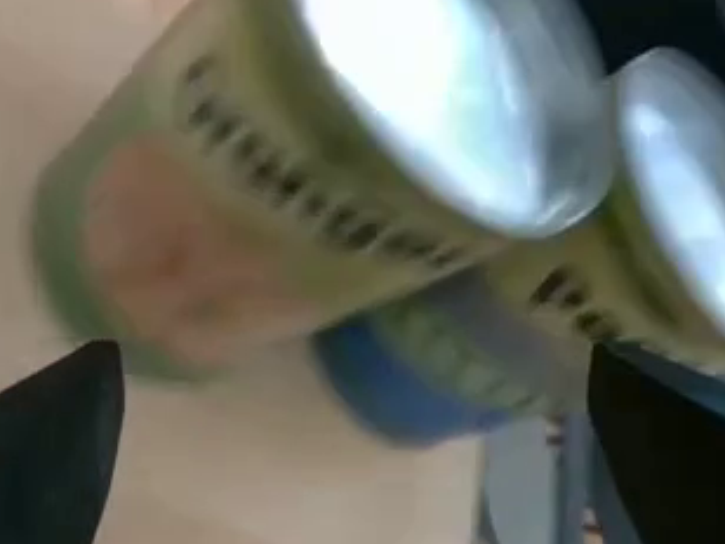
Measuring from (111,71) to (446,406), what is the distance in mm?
120

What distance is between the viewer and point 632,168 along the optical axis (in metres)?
0.139

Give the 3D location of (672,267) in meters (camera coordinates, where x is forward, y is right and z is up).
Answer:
(0.140, 0.054, 0.001)

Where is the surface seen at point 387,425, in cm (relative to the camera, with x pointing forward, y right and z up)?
(20.7, 0.6, -4.1)

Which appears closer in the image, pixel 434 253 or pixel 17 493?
pixel 17 493

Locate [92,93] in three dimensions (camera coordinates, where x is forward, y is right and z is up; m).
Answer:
(0.185, -0.068, 0.045)

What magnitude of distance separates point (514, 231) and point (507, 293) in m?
0.046

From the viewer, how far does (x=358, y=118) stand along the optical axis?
9.8 centimetres

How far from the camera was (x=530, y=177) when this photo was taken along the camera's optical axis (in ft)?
0.391

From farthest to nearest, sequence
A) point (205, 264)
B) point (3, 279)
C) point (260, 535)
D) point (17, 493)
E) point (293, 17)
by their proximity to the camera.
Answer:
point (260, 535), point (3, 279), point (205, 264), point (293, 17), point (17, 493)

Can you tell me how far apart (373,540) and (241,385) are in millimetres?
53

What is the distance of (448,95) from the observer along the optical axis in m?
0.111

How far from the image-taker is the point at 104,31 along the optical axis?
19.4cm

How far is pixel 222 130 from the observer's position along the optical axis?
0.111 meters

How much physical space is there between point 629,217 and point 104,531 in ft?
0.387

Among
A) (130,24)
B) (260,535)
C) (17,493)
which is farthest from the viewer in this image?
(130,24)

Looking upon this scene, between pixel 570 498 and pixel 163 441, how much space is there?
0.102 meters

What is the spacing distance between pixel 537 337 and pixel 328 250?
61 mm

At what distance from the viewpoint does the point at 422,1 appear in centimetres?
11.5

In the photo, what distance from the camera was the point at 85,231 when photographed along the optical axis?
147 mm

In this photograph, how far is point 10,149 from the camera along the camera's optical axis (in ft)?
0.542

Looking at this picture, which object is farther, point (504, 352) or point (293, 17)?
point (504, 352)

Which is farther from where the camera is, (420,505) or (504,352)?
(420,505)
